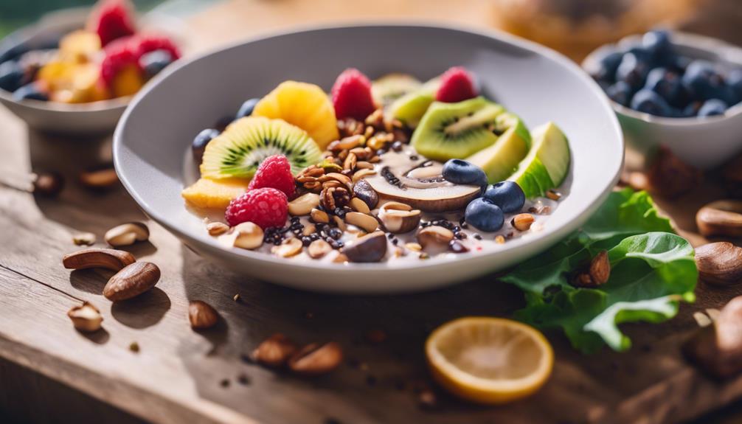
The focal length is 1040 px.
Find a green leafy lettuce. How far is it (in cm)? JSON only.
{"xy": [628, 283], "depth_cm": 39.5}
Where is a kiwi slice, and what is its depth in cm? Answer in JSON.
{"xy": [257, 147], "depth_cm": 44.0}
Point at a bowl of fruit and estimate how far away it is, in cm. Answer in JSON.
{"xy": [369, 155], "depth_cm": 44.7}
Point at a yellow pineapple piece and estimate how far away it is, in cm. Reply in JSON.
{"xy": [301, 110], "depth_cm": 45.3}
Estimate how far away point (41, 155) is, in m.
0.504
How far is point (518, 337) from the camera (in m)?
0.370
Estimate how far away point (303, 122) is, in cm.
45.5
